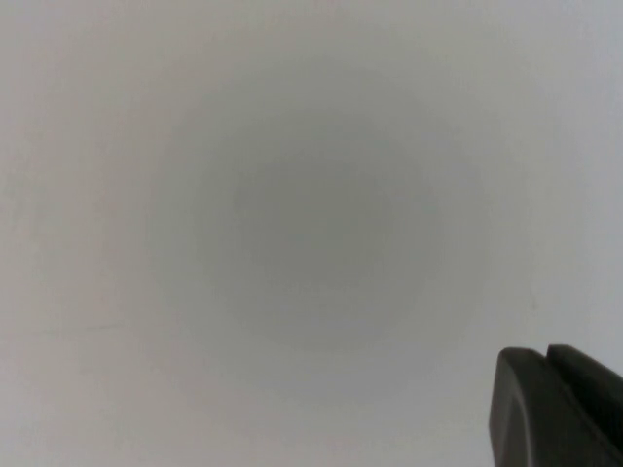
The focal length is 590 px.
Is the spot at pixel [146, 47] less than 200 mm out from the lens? No.
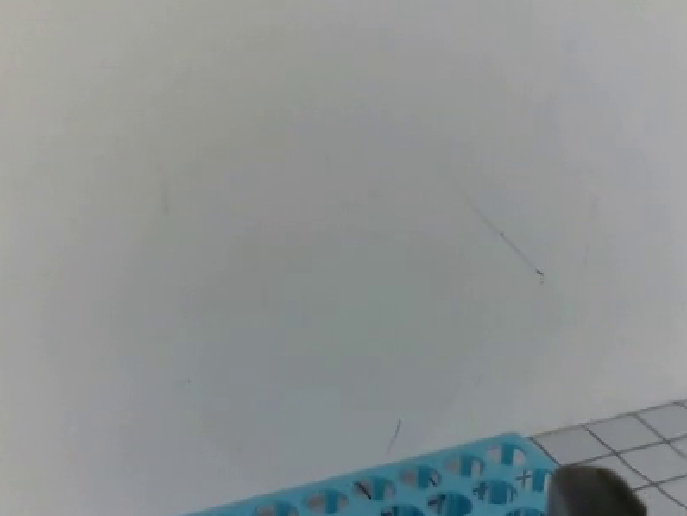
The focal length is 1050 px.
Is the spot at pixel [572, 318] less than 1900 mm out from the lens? Yes.
